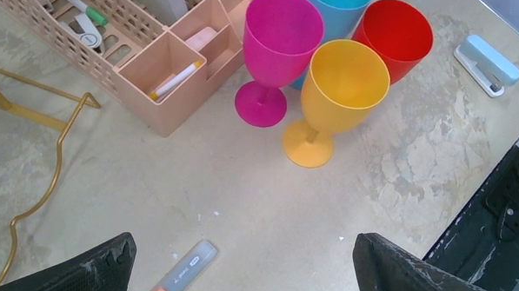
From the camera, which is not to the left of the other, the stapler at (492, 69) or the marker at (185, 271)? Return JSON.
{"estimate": "the stapler"}
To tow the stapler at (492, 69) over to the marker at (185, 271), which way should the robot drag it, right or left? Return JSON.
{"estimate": "left"}
